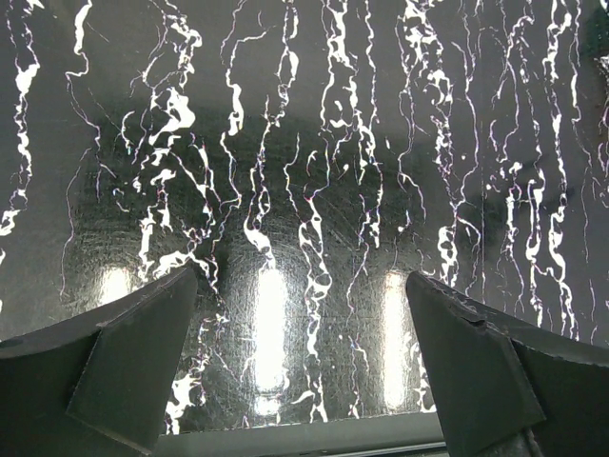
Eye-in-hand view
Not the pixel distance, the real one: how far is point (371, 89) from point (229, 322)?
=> Around 29.1 centimeters, point to point.
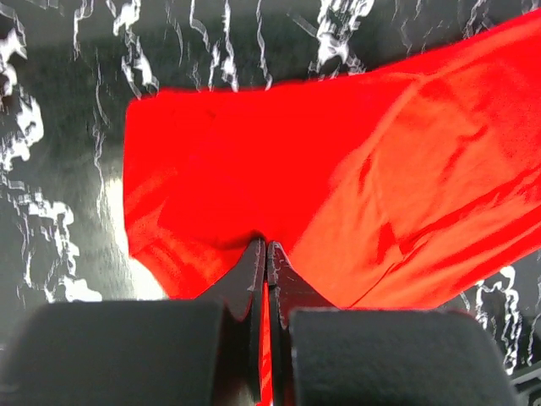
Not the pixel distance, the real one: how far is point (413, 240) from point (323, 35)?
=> Around 22.8 centimeters, point to point.
